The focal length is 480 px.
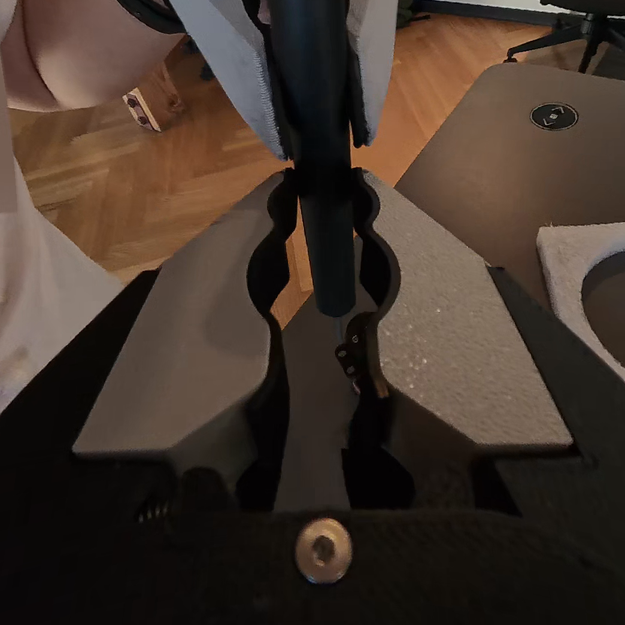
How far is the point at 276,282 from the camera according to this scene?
4.27 inches

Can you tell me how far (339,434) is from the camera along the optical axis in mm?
268

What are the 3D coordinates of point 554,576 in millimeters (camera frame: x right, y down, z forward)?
(25, 25, 54)

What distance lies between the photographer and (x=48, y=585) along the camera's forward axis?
0.056 metres

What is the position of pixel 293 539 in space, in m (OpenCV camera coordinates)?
(-0.002, 0.023, 0.058)

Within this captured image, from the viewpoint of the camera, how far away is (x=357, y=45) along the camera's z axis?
4.08 inches

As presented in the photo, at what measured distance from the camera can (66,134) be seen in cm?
251.0

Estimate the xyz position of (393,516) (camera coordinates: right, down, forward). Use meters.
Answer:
(0.009, 0.021, 0.059)

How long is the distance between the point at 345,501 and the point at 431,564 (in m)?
0.206

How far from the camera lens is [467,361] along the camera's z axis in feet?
0.255

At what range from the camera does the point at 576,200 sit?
0.305 meters

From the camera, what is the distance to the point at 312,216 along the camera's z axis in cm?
13.9

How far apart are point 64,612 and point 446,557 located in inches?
1.48

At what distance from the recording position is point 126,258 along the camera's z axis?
6.125 ft
